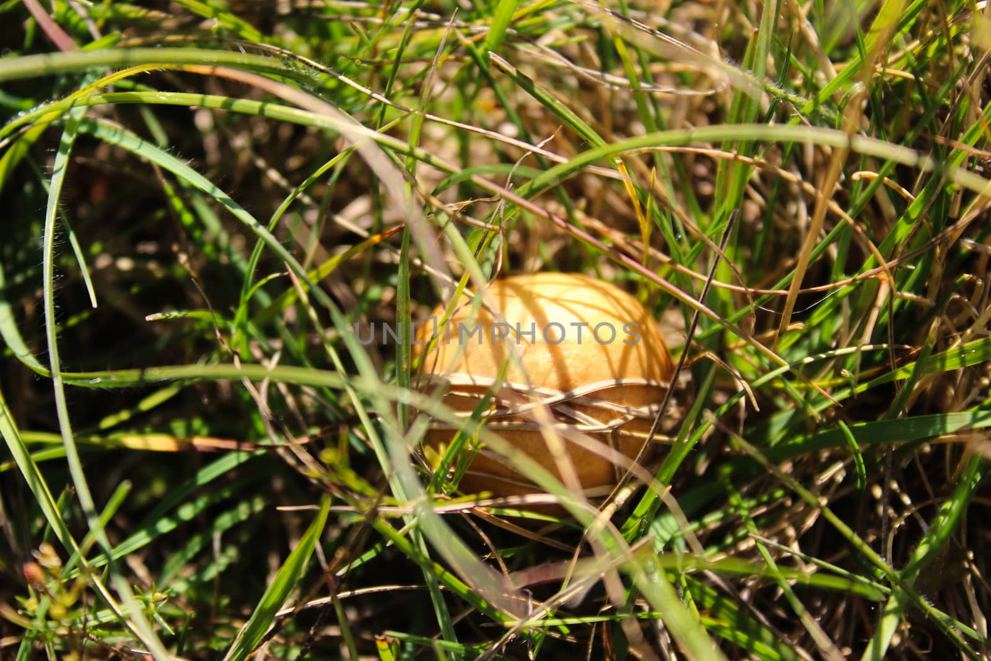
sensor-to-mushroom @ (550, 368) distance (cm): 20.3
Distance (the spot at pixel (83, 336), the mushroom @ (550, 368)) (cm): 14.3
measured depth of the spot at pixel (560, 248) (cm): 27.3
which farther the spot at pixel (896, 302) vs the spot at pixel (83, 336): spot at pixel (83, 336)
the spot at pixel (10, 237) depth (from camera) (cm): 25.5
